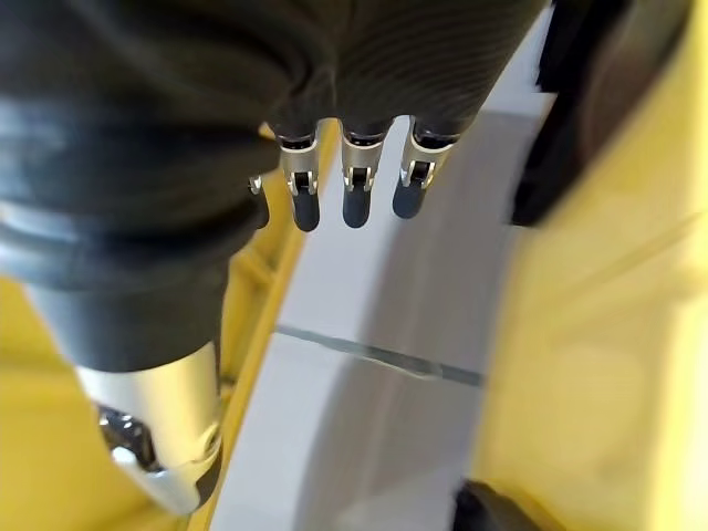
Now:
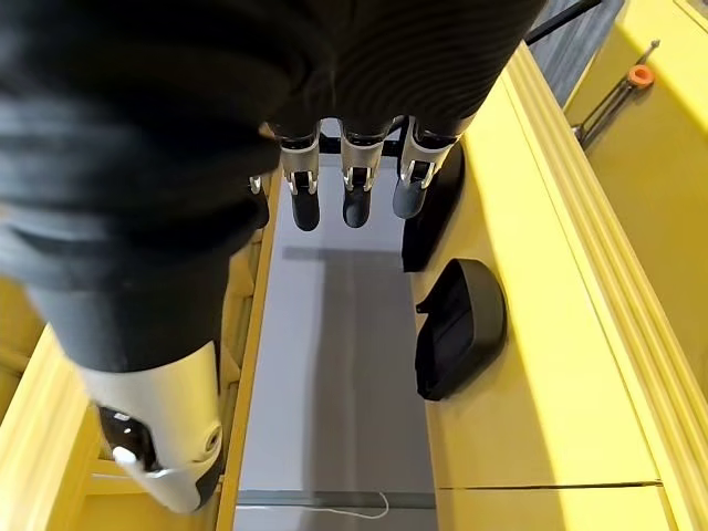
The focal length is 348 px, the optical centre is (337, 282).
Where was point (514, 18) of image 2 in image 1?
on the gripper
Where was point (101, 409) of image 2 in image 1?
on the gripper
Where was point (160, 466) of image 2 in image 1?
on the gripper
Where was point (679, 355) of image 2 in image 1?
out of view
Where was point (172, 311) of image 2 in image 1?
on the gripper
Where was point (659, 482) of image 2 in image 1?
out of view
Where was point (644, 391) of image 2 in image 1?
out of view
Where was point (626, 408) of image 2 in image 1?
out of view
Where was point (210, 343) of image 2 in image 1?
on the gripper
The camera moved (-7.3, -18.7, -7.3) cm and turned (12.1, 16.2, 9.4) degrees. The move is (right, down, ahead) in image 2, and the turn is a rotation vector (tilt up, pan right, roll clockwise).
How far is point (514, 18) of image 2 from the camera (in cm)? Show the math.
Match in image 1: it moves with the camera, so can't triangulate
Depth ~ 6.4 cm
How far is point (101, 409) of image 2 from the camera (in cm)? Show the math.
Match in image 1: it moves with the camera, so can't triangulate
Depth ~ 6.8 cm
